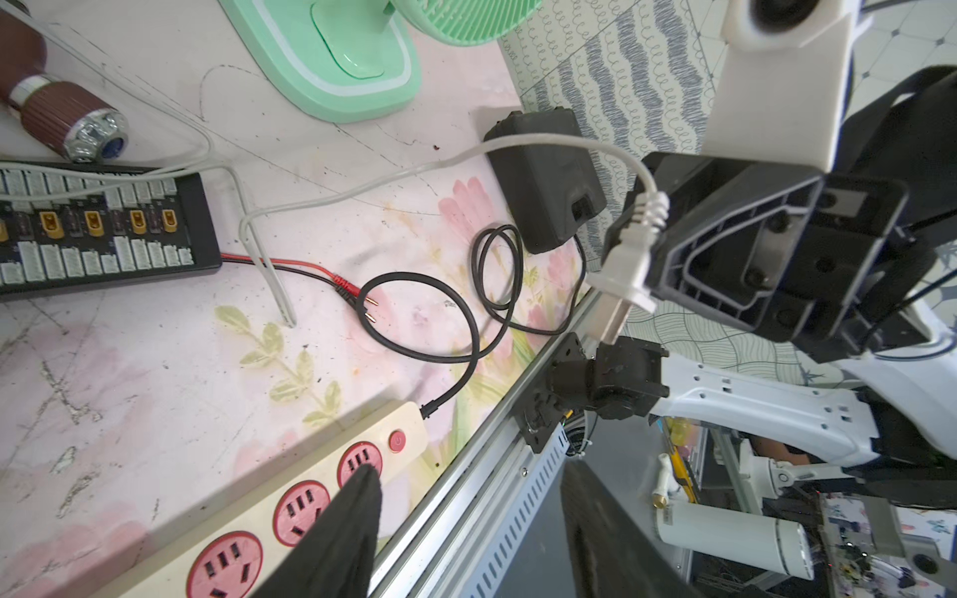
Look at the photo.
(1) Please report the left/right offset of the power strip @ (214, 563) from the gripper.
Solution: 15.0 cm left, roughly.
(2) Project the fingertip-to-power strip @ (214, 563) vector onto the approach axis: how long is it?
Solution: Roughly 4.5 cm.
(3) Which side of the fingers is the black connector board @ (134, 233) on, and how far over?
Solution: It's 21.0 cm left.
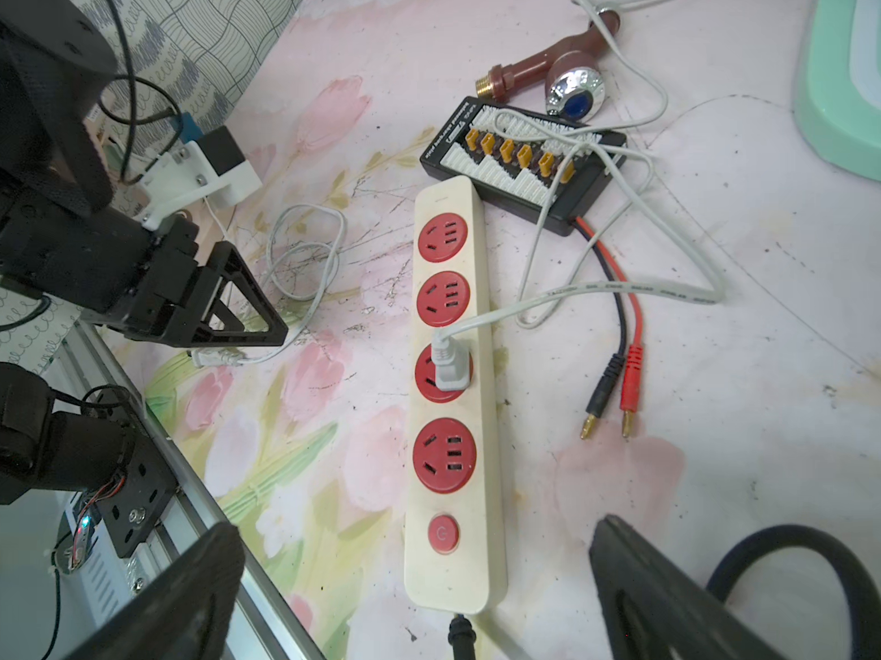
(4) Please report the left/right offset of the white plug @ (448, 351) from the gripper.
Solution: 1.8 cm right, roughly.
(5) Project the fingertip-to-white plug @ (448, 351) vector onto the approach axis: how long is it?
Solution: Roughly 11.0 cm.
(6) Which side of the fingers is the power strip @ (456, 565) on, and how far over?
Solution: It's 2.1 cm right.
